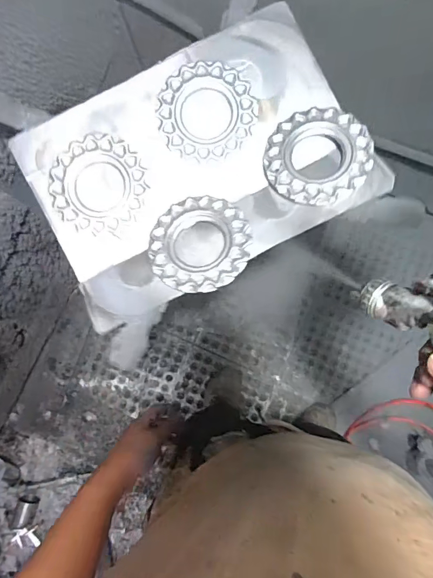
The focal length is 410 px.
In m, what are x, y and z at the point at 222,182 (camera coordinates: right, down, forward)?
(0.010, -0.176, 0.676)

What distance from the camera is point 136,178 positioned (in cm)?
66.8

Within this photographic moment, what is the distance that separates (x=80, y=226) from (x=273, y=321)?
2.709 ft

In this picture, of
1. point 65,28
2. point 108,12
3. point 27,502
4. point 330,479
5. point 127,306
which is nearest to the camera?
point 330,479

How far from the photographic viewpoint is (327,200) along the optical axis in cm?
62.7

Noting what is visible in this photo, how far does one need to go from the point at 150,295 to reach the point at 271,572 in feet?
1.453

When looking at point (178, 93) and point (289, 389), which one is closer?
point (178, 93)

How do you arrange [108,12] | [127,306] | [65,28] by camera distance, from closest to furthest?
[127,306], [65,28], [108,12]

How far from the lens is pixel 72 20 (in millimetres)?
906

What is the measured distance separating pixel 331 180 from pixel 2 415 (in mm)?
1218

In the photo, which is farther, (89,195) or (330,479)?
(89,195)

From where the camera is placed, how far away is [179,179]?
2.205ft

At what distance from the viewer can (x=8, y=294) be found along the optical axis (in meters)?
1.002

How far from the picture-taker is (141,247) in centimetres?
66.9

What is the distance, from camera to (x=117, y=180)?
66.7cm

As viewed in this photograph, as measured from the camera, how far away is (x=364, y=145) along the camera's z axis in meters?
0.640

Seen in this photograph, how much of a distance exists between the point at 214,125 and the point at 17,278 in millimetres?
647

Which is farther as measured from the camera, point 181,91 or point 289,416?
point 289,416

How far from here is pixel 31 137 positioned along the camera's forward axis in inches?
26.36

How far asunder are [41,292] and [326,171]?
87.0cm

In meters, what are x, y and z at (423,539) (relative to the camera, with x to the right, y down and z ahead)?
(0.143, 0.174, 0.281)

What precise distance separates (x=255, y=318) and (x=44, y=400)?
0.754 m

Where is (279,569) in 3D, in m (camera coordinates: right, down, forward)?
(0.038, 0.171, 0.245)
